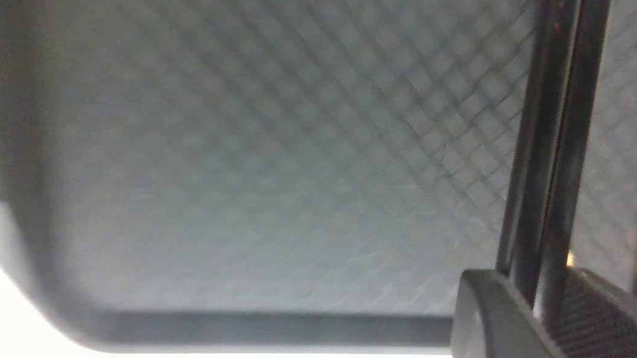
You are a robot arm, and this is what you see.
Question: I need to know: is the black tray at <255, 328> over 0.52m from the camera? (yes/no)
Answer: No

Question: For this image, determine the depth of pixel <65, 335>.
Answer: ~0.240m

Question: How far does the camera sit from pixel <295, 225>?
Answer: ~0.237m

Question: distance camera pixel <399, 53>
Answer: ~0.222m

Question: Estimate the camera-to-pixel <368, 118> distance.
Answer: ~0.230m

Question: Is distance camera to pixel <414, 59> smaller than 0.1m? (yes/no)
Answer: No

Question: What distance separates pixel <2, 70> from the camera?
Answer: ~0.195m

